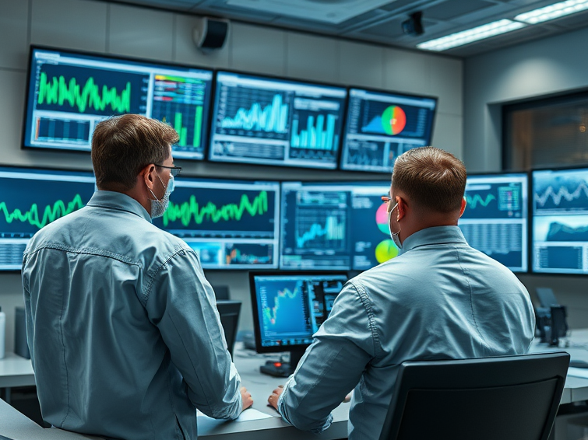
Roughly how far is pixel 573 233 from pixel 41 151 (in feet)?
9.05

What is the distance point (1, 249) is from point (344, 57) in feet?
7.61

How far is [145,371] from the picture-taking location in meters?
1.49

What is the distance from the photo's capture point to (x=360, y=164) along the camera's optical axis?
176 inches

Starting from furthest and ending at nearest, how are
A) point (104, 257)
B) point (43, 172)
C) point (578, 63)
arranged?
point (578, 63) > point (43, 172) > point (104, 257)

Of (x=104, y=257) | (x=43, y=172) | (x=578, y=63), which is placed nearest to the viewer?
(x=104, y=257)

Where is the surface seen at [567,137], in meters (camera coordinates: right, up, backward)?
(1.72, 0.52, -4.52)

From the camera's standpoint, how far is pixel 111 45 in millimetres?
3830

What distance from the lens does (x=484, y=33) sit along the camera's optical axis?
4.36 m

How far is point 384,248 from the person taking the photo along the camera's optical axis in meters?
4.00

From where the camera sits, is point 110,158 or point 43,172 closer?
point 110,158

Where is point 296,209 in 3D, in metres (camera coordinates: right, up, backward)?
(0.01, 0.06, -4.08)

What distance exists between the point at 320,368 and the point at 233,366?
24 cm

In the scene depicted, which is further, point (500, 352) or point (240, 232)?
point (240, 232)

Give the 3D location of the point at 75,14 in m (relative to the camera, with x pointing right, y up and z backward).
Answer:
(-1.13, 1.06, -3.74)

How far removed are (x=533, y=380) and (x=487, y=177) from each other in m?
2.76

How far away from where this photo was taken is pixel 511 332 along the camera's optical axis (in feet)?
5.10

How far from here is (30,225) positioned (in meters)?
3.54

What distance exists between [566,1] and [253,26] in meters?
1.73

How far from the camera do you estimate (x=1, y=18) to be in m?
3.57

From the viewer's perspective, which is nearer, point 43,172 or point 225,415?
point 225,415

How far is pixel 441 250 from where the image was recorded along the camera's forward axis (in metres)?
1.56

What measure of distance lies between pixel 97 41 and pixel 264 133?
103cm
